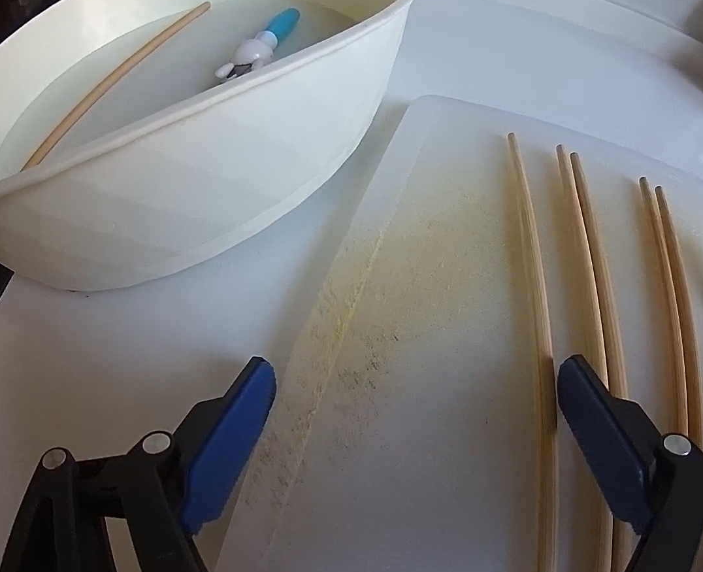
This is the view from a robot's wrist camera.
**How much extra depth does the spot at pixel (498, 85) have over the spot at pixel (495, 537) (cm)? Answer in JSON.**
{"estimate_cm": 12.7}

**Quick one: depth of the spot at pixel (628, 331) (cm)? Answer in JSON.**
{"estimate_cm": 11.8}

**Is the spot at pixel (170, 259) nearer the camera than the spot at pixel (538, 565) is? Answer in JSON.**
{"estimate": false}

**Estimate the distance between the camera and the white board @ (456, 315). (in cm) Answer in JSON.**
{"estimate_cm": 12.9}

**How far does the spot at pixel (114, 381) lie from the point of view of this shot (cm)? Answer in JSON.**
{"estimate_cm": 12.9}

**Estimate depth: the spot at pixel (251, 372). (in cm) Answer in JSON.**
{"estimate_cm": 10.4}

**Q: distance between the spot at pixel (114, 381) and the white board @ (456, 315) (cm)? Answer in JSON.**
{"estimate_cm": 12.7}

